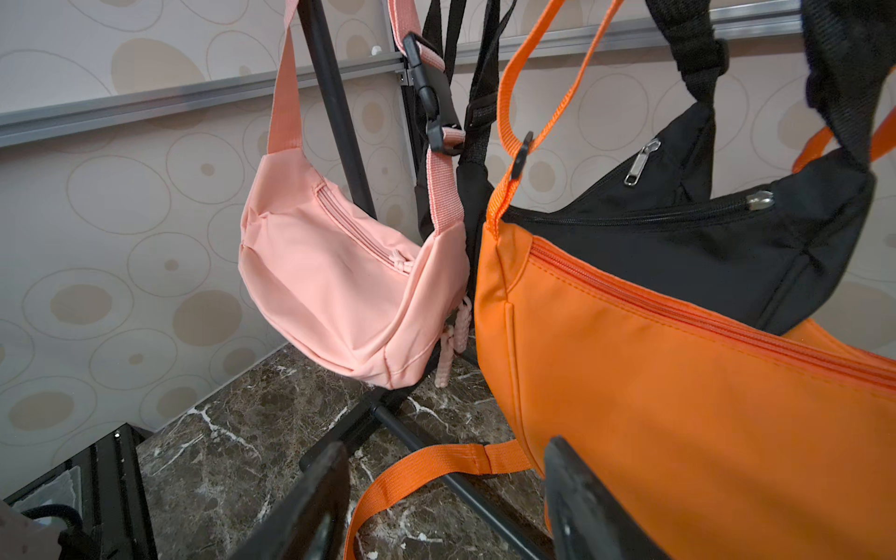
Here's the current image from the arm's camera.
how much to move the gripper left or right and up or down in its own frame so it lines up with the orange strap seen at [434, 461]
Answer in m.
0.018 m to the left / 0.290 m down

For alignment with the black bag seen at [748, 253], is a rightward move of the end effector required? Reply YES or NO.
YES

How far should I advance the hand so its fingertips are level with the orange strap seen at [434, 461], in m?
0.199 m

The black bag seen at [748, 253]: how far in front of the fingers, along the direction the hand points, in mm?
123 mm

